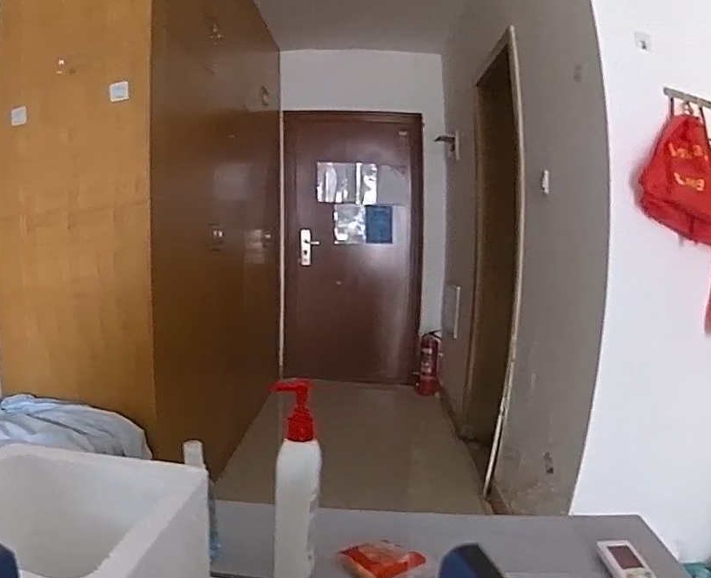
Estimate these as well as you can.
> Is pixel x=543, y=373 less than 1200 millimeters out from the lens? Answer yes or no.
No.
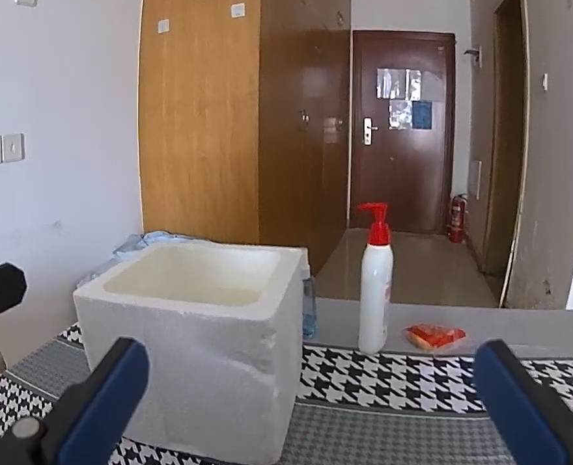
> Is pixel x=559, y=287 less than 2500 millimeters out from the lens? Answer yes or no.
Yes.
